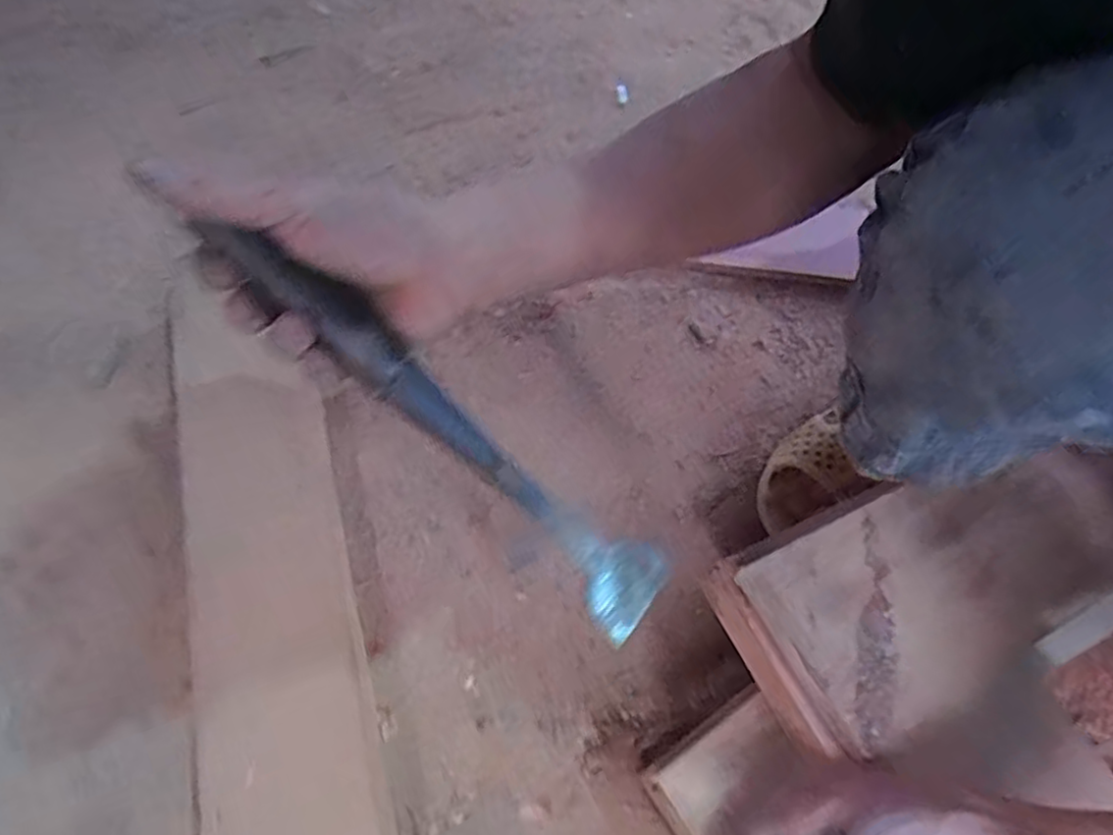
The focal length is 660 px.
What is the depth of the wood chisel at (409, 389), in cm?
32.8
